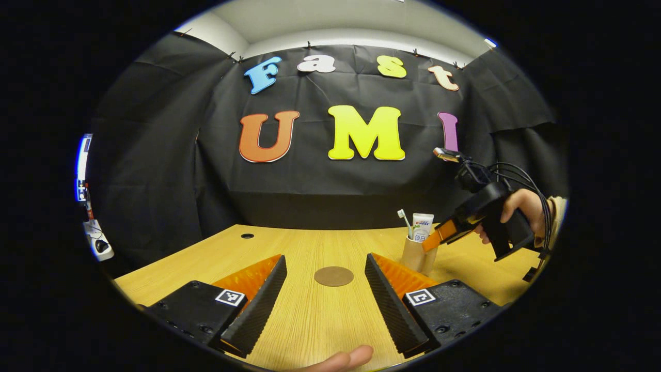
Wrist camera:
1. What is the distance between the camera and the cup at (417, 253)?
0.299 meters.
2. What's the depth of the spot at (398, 234) in this frame?
0.612 meters.
3. How far does the camera sit from the round brown coaster at (333, 276)?
0.327 meters.
4. Estimate how far from the lens the spot at (283, 72) is.
0.679 meters.
5. depth from camera for the spot at (347, 77)
0.685 meters.
